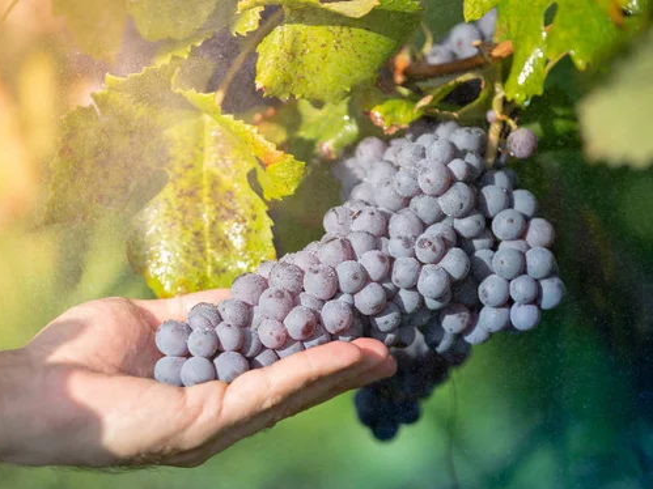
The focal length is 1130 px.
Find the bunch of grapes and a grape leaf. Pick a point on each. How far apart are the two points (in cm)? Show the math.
Bunch of grapes: at (390, 273), depth ≈ 50.1 cm
Grape leaf: at (191, 169), depth ≈ 57.4 cm
Difference in the image plane ≈ 10.7 cm
Depth difference = 57.4 - 50.1 = 7.3 cm
Total distance = √(difference in the image plane² + depth difference²) = √(10.7² + 7.3²) = 13.0 cm
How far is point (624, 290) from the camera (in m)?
0.550
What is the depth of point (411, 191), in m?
0.510
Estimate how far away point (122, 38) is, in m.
0.554
